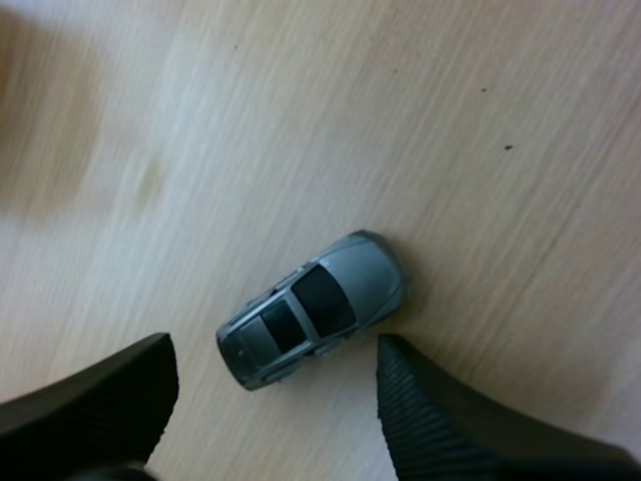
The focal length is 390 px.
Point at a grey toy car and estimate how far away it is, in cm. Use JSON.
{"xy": [355, 285], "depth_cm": 10.1}
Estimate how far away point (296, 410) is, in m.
0.12
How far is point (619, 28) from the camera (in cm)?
8.6
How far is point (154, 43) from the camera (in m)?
0.13
